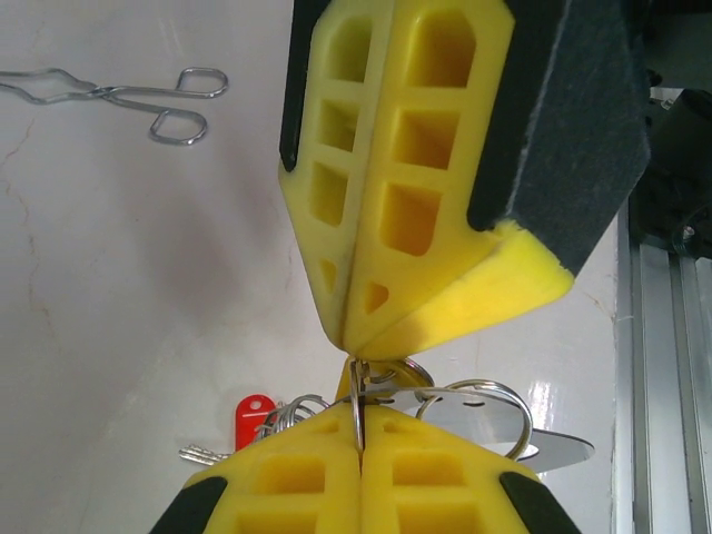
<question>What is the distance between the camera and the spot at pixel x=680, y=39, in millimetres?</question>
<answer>around 76 millimeters</answer>
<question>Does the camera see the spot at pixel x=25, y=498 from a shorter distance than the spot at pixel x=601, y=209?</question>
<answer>nope</answer>
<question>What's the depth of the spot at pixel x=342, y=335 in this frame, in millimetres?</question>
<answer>around 78 millimeters</answer>
